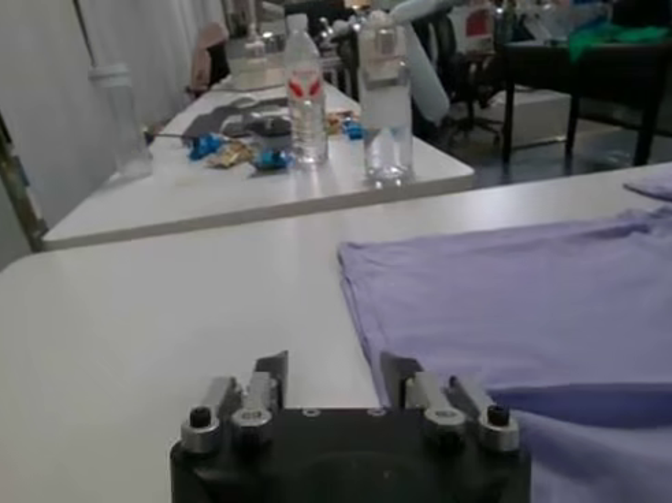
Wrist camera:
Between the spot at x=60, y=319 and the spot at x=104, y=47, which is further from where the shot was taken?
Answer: the spot at x=104, y=47
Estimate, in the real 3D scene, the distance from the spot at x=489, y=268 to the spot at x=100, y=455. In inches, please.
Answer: around 12.6 in
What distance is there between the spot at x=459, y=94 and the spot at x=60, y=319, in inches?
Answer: around 148.8 in
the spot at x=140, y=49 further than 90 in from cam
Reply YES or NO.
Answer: YES
